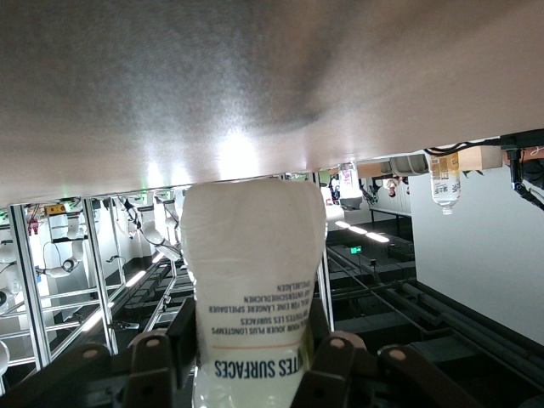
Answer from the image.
Where along the depth axis is the spot at (529, 14), counting from the camera?

56 mm

I want to know how far the spot at (220, 213) is from the camera.

130 mm

Tell me how far into the scene the spot at (340, 130) sits, measured from the camera.

184 mm

Depth to the spot at (467, 94), please.

123 mm

From this vantage point, how far off is the spot at (342, 348)?

115 mm

